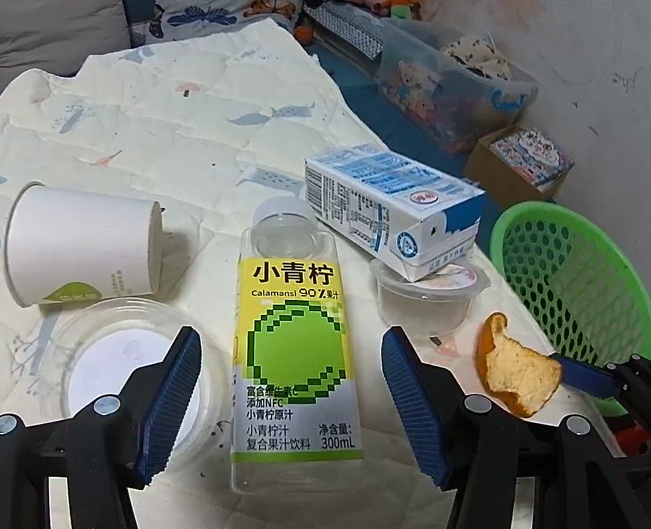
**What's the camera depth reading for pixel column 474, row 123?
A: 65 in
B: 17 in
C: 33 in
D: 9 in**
C

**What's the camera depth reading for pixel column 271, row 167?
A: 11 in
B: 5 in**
A

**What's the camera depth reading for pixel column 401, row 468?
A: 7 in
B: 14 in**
A

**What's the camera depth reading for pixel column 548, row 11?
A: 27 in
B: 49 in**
A

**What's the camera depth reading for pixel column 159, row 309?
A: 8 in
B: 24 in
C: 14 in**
A

